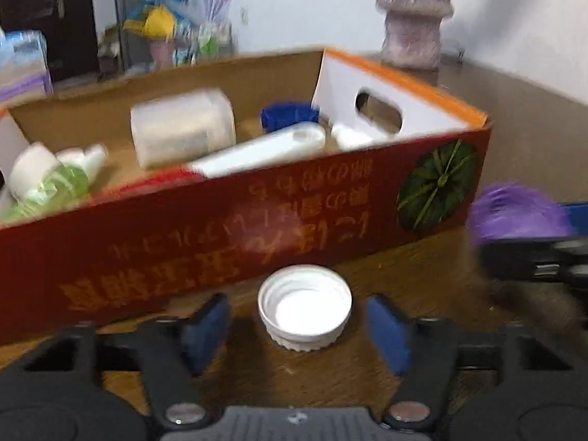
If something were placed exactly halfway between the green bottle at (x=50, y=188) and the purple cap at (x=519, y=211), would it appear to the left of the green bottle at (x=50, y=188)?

no

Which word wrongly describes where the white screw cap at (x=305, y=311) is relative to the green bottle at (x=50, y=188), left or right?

left

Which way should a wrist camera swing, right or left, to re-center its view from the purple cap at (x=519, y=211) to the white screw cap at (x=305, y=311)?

left

